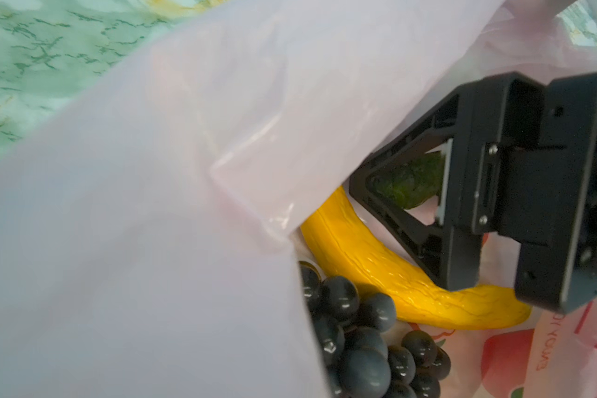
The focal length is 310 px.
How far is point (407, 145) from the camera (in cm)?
13.3
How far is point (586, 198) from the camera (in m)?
0.090
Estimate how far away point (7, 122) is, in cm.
14.2
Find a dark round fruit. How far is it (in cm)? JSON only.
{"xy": [363, 373], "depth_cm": 13.0}
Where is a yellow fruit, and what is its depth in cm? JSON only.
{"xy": [351, 254], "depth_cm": 16.4}
